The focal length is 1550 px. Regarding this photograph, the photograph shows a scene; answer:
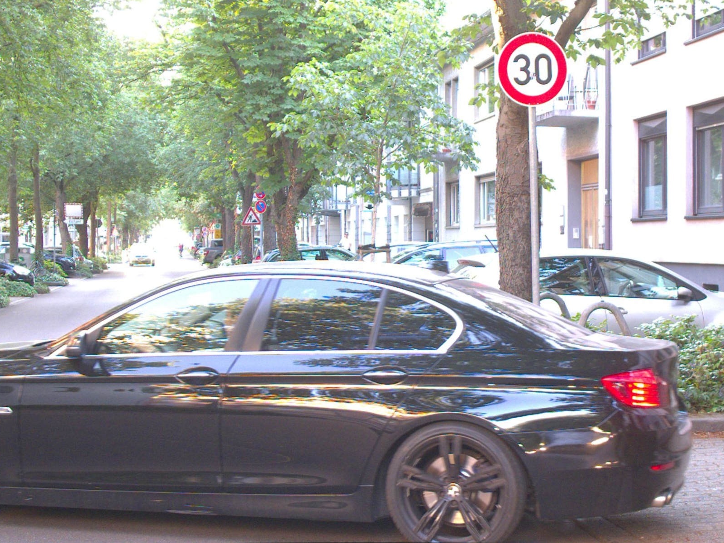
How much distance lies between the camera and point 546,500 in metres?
7.44

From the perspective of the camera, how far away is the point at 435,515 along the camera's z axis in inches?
303

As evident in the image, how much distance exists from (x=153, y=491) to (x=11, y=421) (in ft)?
3.10

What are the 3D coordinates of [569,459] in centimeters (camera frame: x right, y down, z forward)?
(99, 89, 743)

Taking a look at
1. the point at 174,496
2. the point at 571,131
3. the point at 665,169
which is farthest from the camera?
the point at 571,131

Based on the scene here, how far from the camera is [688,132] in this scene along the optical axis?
2743 cm

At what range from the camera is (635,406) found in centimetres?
742

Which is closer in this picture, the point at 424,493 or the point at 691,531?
the point at 424,493

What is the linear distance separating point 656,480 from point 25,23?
26.6m

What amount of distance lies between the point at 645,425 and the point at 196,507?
2298 millimetres

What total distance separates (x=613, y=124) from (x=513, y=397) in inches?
1002

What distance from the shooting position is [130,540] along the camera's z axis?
801 centimetres

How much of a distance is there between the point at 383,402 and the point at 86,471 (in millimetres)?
1619

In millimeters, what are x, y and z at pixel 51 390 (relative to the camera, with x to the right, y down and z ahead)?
(-1612, 615, 8060)

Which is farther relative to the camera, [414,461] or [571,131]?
[571,131]

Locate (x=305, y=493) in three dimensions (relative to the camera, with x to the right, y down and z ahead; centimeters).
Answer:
(-28, 110, 776)

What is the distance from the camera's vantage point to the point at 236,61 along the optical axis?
38692mm

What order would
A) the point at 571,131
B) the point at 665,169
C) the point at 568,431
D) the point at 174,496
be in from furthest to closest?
the point at 571,131 → the point at 665,169 → the point at 174,496 → the point at 568,431

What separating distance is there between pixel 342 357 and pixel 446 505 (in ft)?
5.96

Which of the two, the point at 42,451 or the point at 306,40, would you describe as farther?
the point at 306,40

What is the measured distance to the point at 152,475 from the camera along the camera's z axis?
7.87m

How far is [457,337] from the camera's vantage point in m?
7.78

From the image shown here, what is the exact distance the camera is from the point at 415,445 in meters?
7.60
